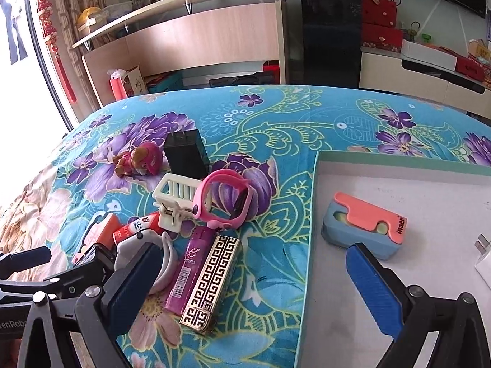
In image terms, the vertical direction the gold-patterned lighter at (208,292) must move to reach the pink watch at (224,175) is up.
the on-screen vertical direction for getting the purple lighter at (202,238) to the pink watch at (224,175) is up
